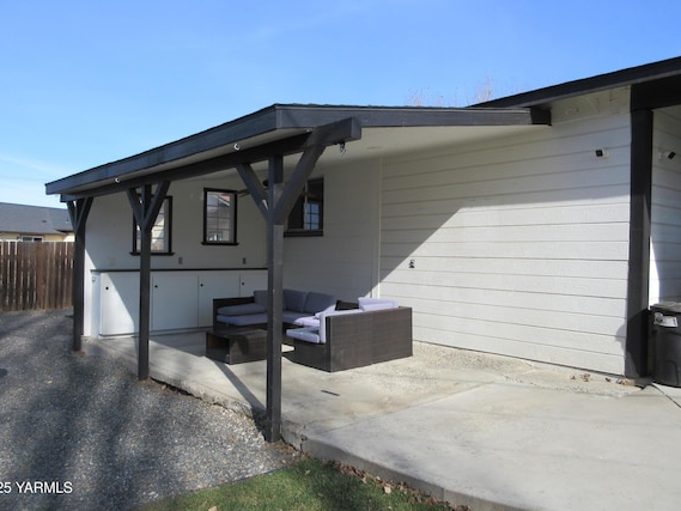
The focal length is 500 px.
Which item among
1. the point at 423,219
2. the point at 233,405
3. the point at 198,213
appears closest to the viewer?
the point at 233,405

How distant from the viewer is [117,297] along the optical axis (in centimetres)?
831

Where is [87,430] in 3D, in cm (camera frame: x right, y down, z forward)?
(-224, 155, 448)

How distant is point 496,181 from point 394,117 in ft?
7.71

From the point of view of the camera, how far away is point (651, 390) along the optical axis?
470 centimetres

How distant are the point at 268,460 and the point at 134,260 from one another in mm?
6277

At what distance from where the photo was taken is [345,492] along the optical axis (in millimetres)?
3029

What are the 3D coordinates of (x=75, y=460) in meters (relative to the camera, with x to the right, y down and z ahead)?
(-1.99, 1.54, 3.81)

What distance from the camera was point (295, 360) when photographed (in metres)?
6.36

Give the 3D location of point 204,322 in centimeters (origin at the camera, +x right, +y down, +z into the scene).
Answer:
(-247, 121, 911)

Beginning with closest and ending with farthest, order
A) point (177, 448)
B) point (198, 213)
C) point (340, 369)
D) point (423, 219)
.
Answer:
point (177, 448)
point (340, 369)
point (423, 219)
point (198, 213)

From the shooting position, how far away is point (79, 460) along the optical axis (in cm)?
381

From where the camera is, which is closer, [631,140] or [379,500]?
[379,500]

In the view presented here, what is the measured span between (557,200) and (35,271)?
12.3 metres

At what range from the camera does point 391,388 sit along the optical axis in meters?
5.09

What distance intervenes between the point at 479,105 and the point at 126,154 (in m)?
4.26

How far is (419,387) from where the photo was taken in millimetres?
5109

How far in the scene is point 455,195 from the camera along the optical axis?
669 cm

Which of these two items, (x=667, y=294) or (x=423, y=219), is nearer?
(x=667, y=294)

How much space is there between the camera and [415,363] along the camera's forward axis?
243 inches

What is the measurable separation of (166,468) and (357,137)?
273 cm

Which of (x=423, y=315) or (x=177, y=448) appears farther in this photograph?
(x=423, y=315)

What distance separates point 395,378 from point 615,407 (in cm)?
214
